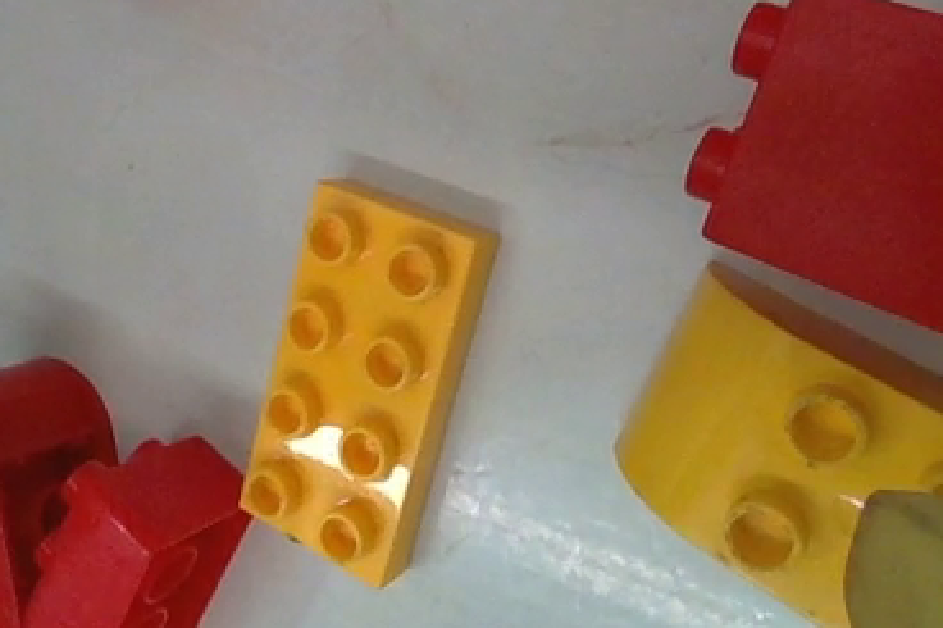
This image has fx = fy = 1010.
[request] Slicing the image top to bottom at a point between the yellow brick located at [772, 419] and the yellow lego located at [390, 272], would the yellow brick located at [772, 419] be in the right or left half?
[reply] Right.
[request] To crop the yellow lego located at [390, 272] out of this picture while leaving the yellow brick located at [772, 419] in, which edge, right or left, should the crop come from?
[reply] Left.
